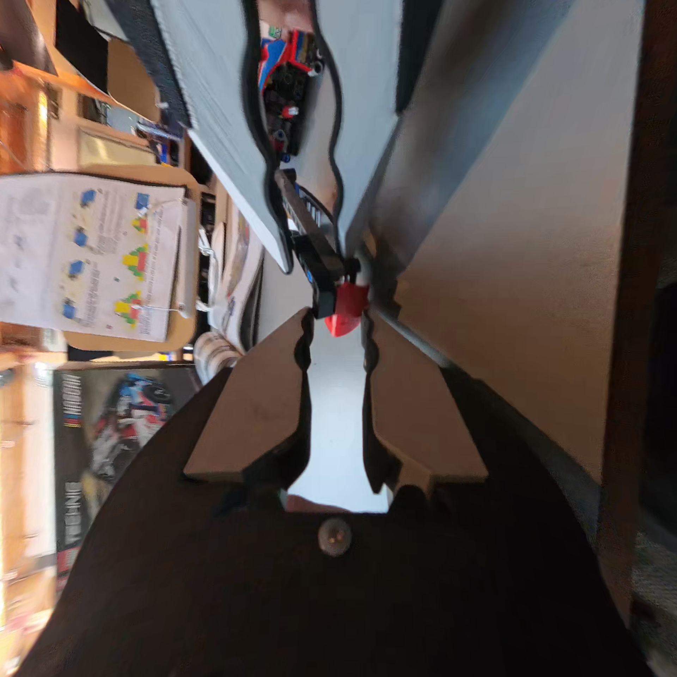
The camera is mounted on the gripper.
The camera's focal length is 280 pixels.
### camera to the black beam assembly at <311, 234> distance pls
13.8 centimetres

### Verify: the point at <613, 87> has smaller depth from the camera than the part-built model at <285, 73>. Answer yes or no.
Yes

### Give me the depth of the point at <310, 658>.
3.8 centimetres

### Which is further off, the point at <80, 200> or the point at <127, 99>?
The point at <127, 99>

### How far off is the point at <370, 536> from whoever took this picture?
5.0 centimetres

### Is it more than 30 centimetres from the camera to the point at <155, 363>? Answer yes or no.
Yes

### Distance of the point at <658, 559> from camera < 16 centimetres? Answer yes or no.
Yes

